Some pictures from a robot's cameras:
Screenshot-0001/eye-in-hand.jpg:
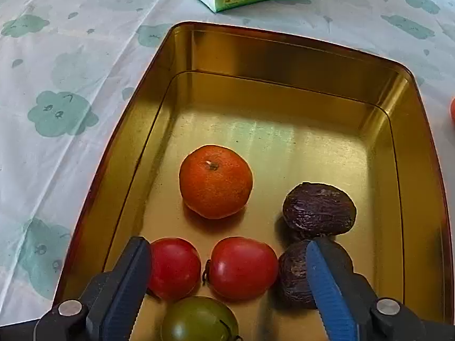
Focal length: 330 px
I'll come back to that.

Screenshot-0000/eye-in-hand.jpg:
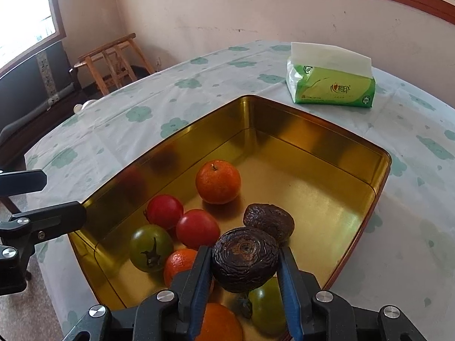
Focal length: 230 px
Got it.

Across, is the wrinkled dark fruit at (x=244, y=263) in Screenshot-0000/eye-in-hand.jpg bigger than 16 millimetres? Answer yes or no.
yes

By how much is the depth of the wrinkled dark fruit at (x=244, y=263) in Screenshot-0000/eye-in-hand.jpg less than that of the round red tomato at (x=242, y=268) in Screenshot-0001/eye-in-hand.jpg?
42 millimetres

